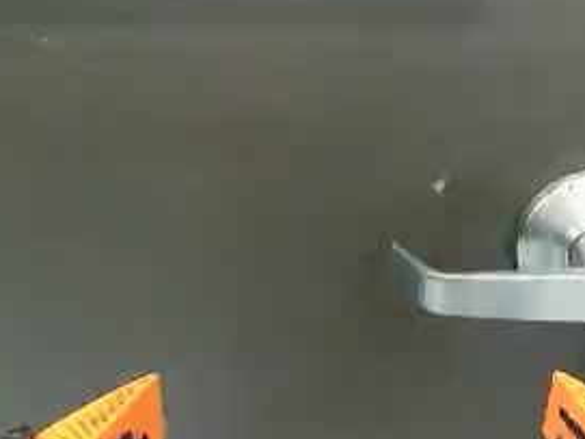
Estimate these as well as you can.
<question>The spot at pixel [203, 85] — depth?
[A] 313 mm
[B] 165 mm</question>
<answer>[A]</answer>
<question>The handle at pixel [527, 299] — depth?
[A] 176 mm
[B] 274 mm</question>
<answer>[B]</answer>
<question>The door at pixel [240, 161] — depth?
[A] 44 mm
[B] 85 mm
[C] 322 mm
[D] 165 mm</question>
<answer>[C]</answer>
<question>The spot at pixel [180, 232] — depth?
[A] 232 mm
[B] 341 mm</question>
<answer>[B]</answer>
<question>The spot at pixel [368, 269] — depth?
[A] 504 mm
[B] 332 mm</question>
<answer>[B]</answer>
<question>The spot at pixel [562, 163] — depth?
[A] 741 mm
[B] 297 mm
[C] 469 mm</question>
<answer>[B]</answer>
